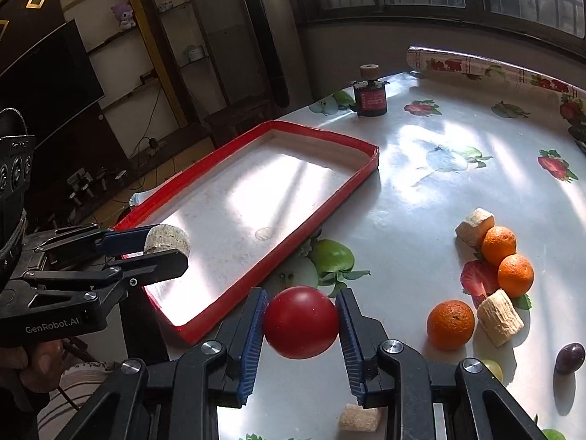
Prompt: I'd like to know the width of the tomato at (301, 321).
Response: The tomato at (301, 321): about 31 mm.

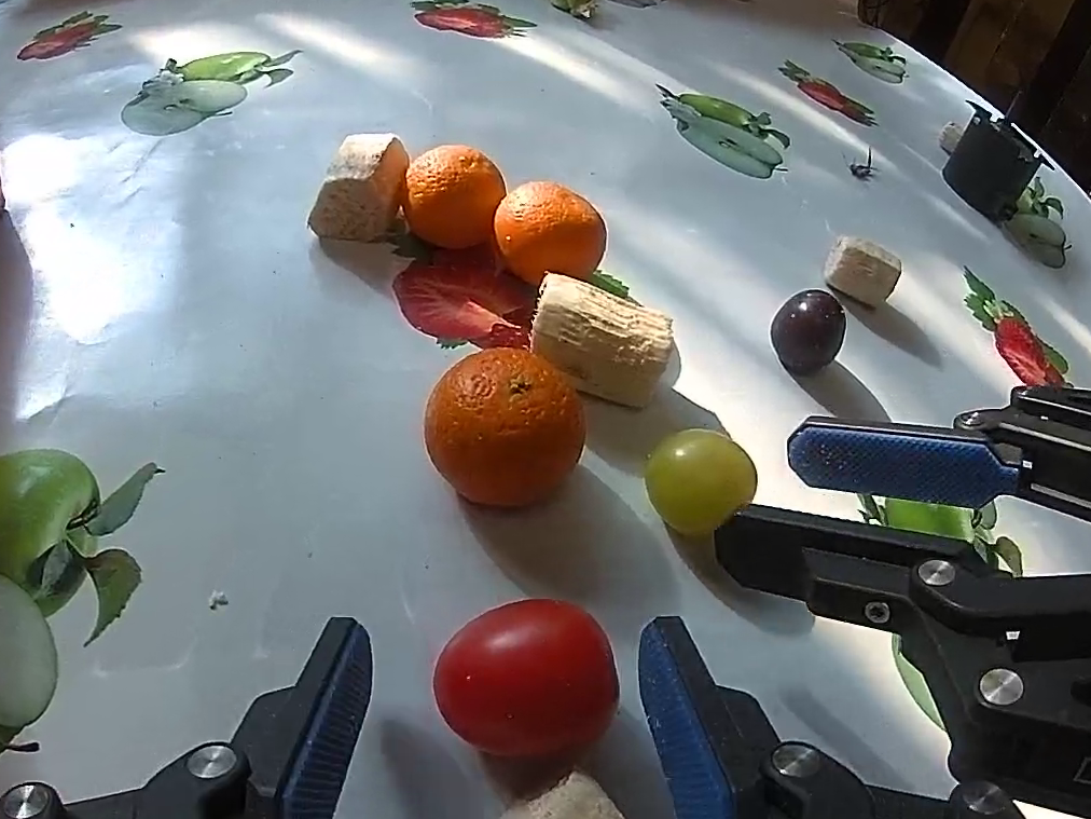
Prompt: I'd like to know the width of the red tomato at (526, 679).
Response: The red tomato at (526, 679): about 33 mm.

